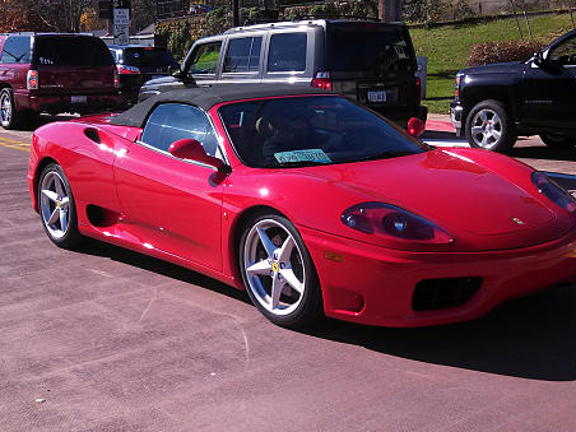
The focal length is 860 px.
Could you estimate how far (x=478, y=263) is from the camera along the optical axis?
4175 millimetres

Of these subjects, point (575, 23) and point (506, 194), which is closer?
point (506, 194)

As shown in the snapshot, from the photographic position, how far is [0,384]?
13.4 ft

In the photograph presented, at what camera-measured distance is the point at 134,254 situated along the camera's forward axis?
21.7 ft

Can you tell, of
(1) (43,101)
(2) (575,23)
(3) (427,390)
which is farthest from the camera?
(2) (575,23)

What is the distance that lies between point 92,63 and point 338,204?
1390cm

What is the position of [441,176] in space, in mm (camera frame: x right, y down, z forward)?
(887, -228, 4930)

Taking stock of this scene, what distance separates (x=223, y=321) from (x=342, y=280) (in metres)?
0.92

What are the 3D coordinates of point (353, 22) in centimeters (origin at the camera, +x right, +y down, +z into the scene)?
(87, -257, 1134)

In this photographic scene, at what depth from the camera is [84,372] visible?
4212 mm

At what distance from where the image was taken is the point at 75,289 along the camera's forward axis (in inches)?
223

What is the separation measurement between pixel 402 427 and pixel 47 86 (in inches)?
585

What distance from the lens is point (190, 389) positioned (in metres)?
3.95

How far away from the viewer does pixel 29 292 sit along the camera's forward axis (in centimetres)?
563

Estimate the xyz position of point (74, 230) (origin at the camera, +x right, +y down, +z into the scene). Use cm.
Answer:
(-162, 11, 657)

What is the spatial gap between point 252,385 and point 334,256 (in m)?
0.78

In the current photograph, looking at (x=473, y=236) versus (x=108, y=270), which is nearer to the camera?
(x=473, y=236)

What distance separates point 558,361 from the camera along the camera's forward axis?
13.5 feet

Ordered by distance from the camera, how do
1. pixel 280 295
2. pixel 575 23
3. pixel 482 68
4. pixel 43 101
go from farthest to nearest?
pixel 575 23 → pixel 43 101 → pixel 482 68 → pixel 280 295

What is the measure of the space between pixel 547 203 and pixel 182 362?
2.19m

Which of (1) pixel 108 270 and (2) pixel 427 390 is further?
(1) pixel 108 270

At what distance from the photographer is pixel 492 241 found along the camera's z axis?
4276 millimetres

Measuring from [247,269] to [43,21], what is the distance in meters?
52.6
